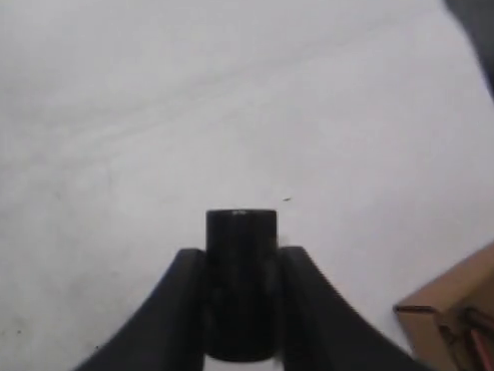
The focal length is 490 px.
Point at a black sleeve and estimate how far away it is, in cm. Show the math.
Position in the image: (240, 230)
Endpoints: (241, 210), (241, 362)
Size in the image = 362 − 210 = 152 px
Real size ≈ 3.2 cm
Depth = focal length × real size / size in the image = 490 × 3.2 / 152 = 10.3 cm
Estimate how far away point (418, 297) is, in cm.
33.4
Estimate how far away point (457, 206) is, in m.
0.38
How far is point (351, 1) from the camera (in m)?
0.41
